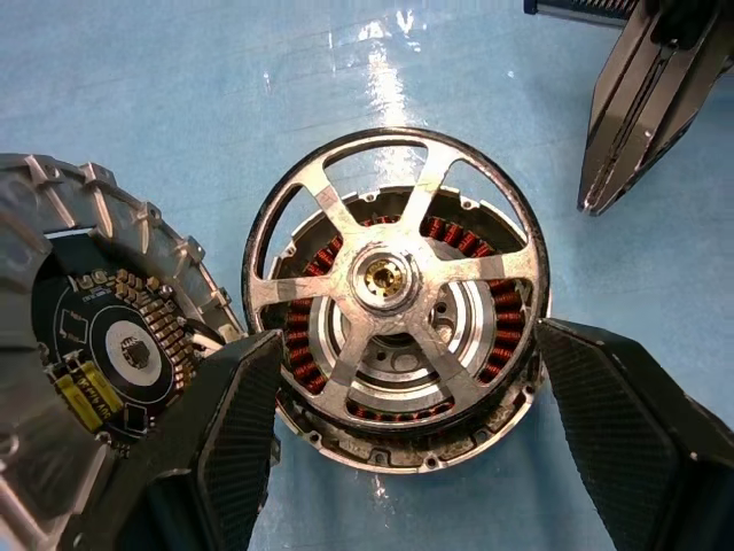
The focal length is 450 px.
Does the surface at (610,518) lie farther from the camera than the spoked rotor at (385,279)?
No

Estimate depth: the lid at (91,346). A rough figure will do.
9 centimeters

Hey, which is nearer the camera, the surface at (630,51) or the surface at (94,435)?
The surface at (94,435)

How far does the camera sit from the surface at (190,332)? A rough figure will do.
12 centimeters

The spoked rotor at (385,279) from the lid at (91,346), distance? A rough figure will do.
7 centimeters

